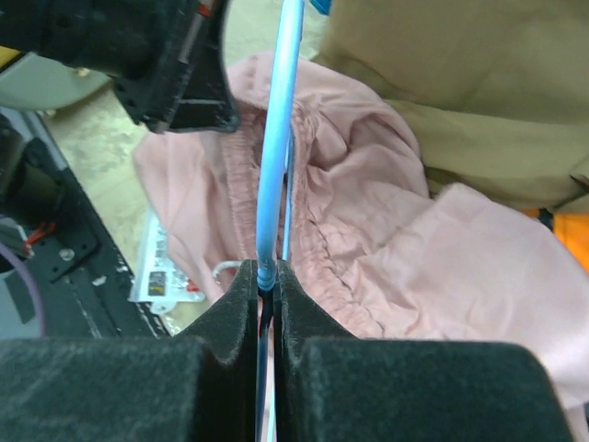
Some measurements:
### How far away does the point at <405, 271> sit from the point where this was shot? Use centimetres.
29.4 cm

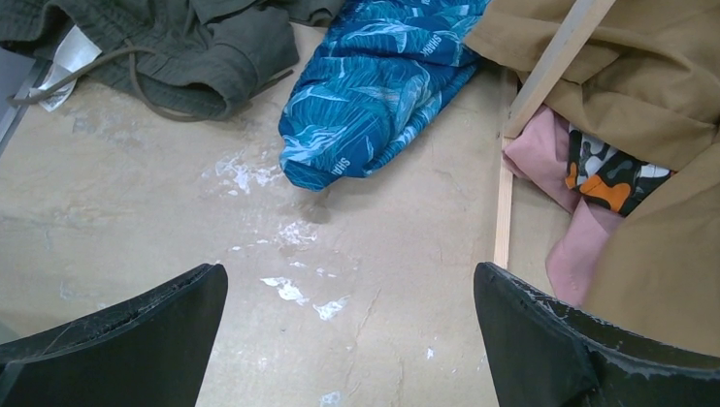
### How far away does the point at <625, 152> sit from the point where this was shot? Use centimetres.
32.8 cm

